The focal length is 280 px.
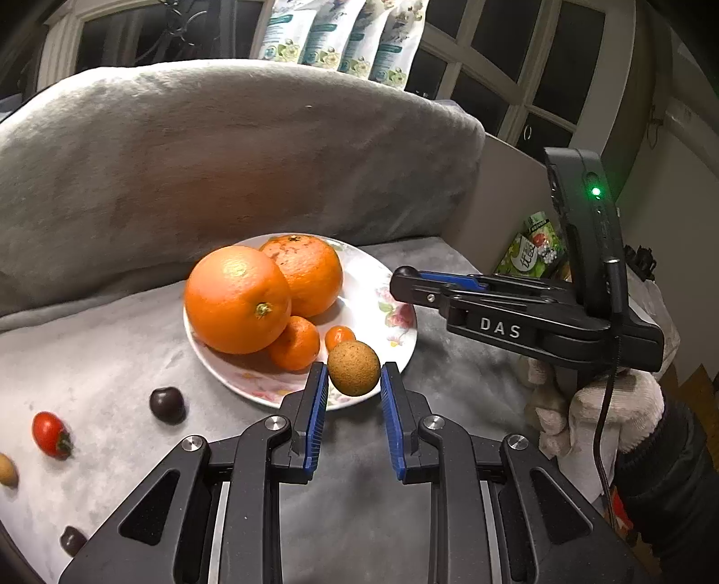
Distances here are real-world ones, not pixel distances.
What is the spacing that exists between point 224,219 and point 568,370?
0.275 m

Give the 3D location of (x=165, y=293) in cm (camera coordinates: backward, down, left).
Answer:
(-20.5, 0.0, 17.3)

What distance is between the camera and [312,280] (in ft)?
0.635

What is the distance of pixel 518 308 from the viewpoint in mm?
112

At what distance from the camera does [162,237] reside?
183mm

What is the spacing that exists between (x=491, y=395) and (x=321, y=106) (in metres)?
0.286

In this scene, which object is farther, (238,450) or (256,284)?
(256,284)

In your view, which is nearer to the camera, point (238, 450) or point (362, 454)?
point (238, 450)

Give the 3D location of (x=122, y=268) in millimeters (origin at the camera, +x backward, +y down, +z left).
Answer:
(-176, -23, 206)

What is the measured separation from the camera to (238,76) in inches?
5.63

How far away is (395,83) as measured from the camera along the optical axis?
0.374m

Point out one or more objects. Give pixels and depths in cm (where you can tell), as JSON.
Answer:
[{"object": "cherry tomato", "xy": [51, 434]}, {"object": "tan longan", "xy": [7, 471]}, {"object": "brown round longan", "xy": [354, 368], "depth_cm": 11.4}, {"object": "dark fruit", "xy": [167, 404], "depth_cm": 12.9}, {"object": "floral white plate", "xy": [383, 288]}]

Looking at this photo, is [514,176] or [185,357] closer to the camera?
[185,357]

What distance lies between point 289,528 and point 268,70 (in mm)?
307

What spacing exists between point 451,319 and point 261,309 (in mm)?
96

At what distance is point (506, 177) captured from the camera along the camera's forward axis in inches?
17.26

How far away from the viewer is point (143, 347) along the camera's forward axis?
16.2cm

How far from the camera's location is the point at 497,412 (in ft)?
0.642
